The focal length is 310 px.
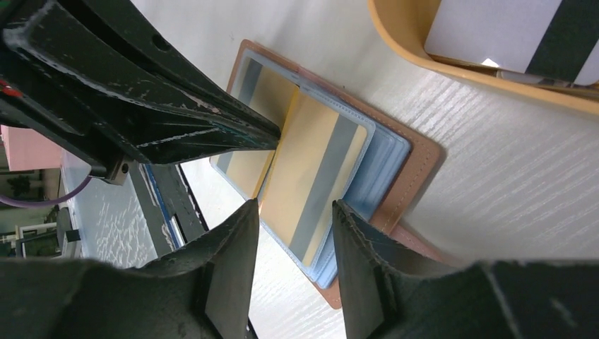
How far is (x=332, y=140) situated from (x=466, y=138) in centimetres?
6.2

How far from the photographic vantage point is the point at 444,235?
0.132m

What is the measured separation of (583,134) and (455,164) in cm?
4.1

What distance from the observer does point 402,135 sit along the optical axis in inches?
5.42

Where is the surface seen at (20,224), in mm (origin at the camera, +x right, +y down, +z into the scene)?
(-3701, 725, 4045)

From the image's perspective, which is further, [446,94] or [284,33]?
[284,33]

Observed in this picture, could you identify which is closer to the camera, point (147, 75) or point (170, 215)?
point (147, 75)

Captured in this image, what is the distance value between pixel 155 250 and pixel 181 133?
25.1 cm

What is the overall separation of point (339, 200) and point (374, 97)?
55mm

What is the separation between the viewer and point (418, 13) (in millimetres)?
118

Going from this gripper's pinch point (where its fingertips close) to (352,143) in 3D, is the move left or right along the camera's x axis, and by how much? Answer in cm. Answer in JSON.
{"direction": "right", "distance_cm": 2.8}

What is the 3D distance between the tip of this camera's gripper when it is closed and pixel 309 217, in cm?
2.7

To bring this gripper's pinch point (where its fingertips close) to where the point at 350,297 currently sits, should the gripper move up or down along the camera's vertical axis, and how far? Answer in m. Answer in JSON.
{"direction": "down", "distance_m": 0.021}

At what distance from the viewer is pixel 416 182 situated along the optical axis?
0.136 metres

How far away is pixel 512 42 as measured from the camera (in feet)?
0.320

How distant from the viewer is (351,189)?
6.01 inches

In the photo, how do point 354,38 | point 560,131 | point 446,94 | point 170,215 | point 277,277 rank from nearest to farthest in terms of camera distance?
point 560,131 → point 446,94 → point 354,38 → point 277,277 → point 170,215

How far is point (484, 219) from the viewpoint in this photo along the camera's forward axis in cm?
12.1

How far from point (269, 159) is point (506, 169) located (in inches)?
5.01

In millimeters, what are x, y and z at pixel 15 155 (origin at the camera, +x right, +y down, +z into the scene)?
(-719, -40, 770)

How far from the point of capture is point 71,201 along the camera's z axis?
2.464 ft

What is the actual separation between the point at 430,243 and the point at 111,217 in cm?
51.4

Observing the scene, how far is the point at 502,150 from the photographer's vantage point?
11.5cm

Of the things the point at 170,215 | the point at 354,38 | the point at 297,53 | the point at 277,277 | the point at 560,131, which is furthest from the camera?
the point at 170,215

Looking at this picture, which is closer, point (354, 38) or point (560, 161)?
point (560, 161)

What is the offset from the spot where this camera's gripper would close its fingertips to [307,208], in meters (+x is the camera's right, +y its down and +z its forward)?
(0.007, 0.005, 0.024)

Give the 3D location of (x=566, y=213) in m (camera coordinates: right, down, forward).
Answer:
(0.091, 0.015, 0.103)
